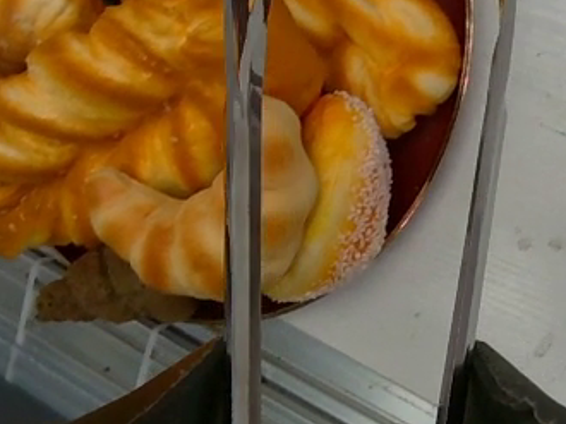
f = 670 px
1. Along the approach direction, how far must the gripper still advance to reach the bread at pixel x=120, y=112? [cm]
16.4 cm
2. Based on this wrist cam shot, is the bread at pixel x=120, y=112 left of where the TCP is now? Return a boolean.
true
